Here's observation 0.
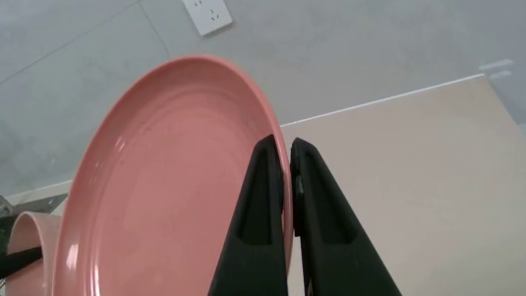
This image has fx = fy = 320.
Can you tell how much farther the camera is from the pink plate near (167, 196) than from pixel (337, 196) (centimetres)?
7.8
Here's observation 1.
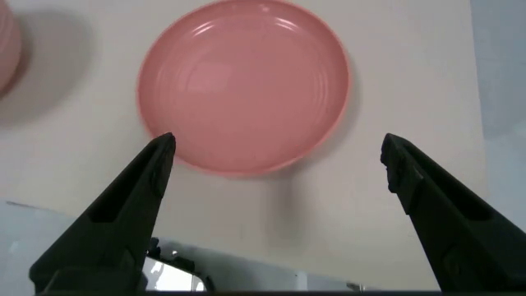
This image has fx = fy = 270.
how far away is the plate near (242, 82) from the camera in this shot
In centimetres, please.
23.1
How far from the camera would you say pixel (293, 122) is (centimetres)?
21.1
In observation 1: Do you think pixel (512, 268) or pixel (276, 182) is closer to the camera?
pixel (512, 268)
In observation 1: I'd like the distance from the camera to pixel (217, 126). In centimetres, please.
21.7
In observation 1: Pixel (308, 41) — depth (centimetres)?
22.4
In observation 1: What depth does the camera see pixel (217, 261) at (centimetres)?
18.2
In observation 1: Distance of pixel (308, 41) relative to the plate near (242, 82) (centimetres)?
6.6
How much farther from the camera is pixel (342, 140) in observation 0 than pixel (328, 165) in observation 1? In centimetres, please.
42.6
